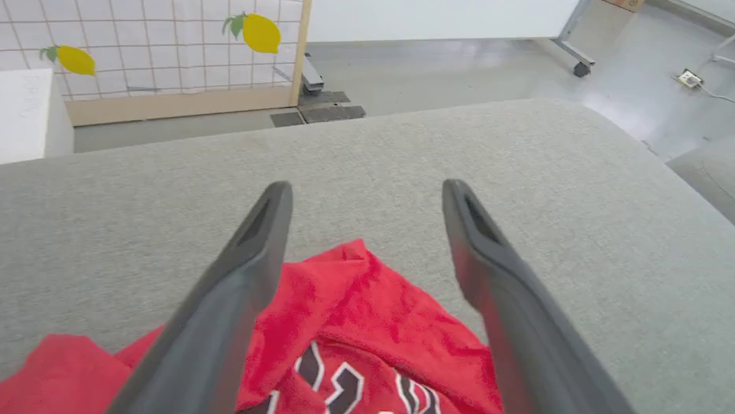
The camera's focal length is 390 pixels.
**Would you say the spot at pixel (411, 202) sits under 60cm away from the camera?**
Yes.

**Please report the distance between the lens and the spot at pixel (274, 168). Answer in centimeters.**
32.0cm.

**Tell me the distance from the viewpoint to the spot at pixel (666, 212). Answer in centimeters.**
43.8cm.

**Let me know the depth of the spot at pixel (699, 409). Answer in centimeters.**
28.7cm.

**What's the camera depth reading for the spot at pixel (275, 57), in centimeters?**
79.6cm.

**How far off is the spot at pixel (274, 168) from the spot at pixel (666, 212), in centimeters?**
43.4cm.

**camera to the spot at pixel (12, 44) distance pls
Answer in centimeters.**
55.3cm.

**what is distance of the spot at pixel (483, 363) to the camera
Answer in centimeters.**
25.2cm.

